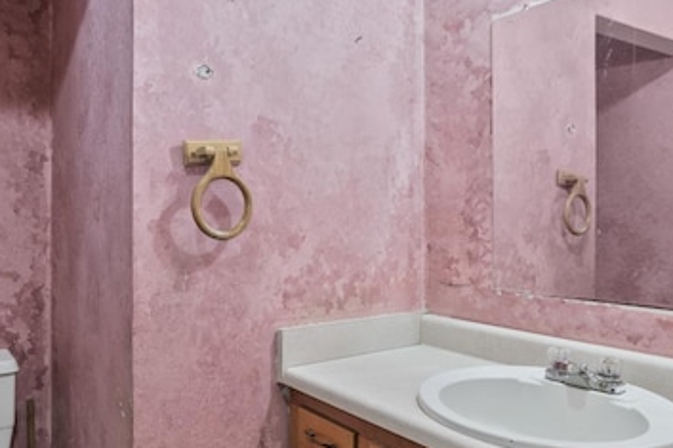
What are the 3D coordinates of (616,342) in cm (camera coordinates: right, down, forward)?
(67, 29, 150)

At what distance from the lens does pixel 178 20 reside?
1308 millimetres

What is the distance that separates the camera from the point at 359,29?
1718 millimetres

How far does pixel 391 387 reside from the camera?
1356 millimetres

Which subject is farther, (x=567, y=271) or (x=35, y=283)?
(x=35, y=283)

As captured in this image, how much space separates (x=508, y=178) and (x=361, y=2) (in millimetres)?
689

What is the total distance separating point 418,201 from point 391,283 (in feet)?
0.97

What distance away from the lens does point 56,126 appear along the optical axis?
75.4 inches

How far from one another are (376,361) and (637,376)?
1.99 ft

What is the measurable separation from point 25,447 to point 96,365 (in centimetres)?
83

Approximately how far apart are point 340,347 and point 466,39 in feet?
3.37

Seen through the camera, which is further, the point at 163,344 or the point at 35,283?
the point at 35,283

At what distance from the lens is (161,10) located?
4.19ft

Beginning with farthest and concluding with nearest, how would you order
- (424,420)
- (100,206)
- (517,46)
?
1. (517,46)
2. (100,206)
3. (424,420)

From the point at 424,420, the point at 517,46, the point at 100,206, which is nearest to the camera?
the point at 424,420

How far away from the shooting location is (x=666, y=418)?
3.81 ft

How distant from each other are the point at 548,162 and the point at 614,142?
18 cm

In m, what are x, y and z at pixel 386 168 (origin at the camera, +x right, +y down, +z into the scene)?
(0.14, -0.18, 1.80)

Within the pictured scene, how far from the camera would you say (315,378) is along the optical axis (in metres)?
1.41

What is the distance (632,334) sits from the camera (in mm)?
1476

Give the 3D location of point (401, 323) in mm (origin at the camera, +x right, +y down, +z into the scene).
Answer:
(191, 318, 1805)

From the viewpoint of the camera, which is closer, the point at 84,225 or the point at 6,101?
the point at 84,225

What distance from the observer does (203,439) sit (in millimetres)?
1359
